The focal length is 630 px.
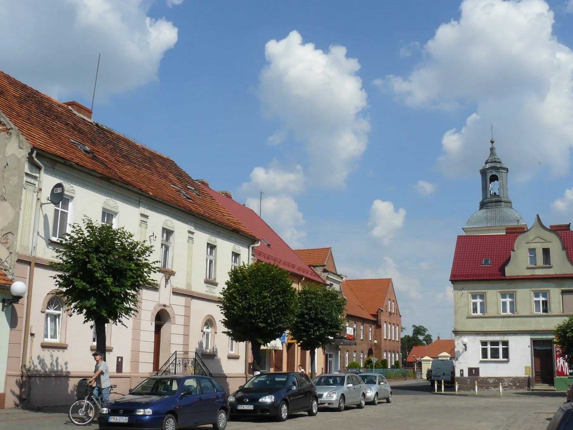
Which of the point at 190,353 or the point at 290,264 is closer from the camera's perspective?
the point at 190,353

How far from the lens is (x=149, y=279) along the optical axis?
20127 mm

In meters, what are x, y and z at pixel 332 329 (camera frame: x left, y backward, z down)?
(-2.53, -34.45, 6.25)

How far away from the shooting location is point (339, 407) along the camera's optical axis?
23.7m

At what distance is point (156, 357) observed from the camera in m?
25.9

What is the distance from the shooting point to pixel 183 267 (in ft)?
90.0

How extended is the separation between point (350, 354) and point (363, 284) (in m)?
17.1

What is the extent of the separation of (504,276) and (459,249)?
14.8 feet

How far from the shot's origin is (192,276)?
28065mm

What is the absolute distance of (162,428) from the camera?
14163 mm

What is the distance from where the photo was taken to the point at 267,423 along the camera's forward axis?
18654 mm

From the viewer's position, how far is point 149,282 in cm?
1980

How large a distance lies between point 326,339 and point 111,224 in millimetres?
17326

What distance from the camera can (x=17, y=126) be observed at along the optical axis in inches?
788

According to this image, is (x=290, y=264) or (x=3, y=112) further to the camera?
(x=290, y=264)

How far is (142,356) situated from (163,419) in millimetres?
10432

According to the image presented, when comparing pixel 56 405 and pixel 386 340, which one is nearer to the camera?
pixel 56 405

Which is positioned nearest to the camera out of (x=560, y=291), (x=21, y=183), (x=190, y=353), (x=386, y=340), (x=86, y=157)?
(x=21, y=183)

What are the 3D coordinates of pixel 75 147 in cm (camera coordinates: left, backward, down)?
(762, -2287, -245)

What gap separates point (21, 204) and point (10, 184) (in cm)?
84

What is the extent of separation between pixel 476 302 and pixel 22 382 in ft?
109

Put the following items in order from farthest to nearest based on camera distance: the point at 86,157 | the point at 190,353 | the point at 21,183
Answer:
1. the point at 190,353
2. the point at 86,157
3. the point at 21,183

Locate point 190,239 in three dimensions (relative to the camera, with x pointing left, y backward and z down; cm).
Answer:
(427, -2813, 108)
